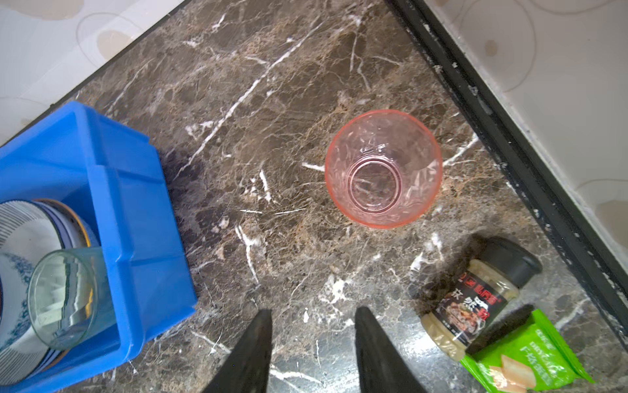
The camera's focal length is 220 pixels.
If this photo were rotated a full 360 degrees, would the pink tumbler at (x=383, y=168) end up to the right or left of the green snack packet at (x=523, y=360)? Left.
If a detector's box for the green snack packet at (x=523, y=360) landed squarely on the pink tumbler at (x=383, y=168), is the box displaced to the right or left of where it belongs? Left.
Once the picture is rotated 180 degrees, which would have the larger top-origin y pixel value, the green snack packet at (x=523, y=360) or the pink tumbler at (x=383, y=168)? The pink tumbler.
